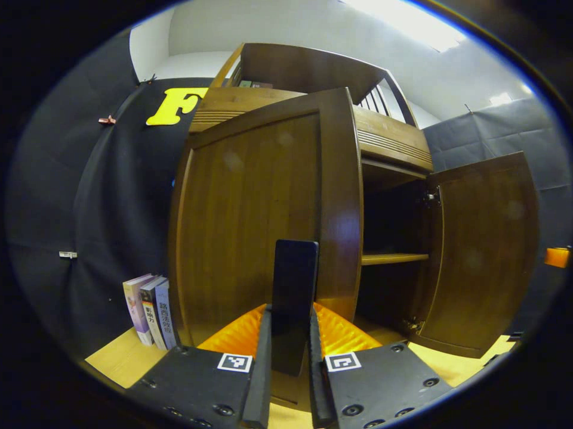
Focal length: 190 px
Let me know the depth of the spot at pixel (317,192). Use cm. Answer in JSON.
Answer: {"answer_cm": 16.5}
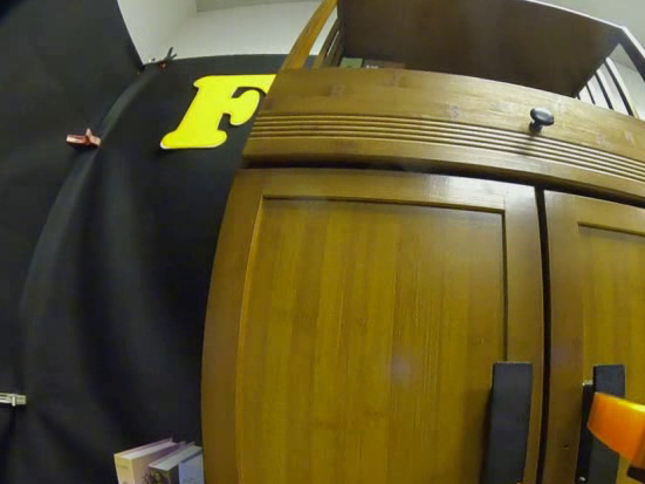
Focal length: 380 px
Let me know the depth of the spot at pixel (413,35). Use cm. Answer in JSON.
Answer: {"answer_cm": 69.9}
